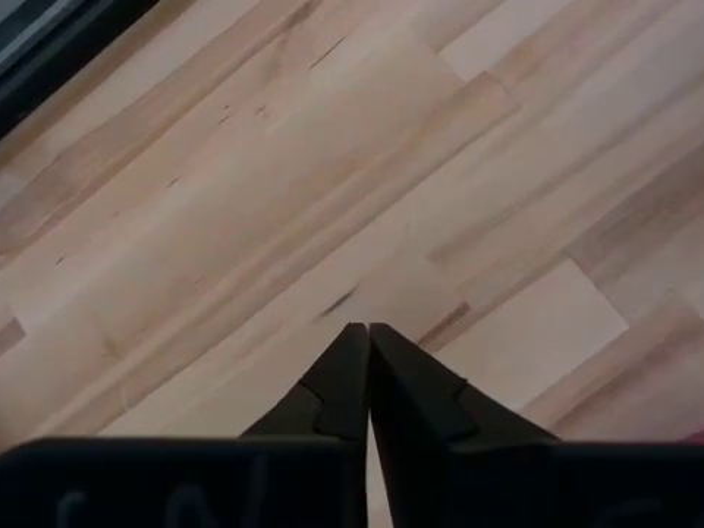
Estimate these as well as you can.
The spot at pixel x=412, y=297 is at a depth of 9.4 in.
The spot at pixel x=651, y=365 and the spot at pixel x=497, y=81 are 6.1 in apart.
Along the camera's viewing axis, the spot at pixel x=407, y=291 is 9.4 in out.
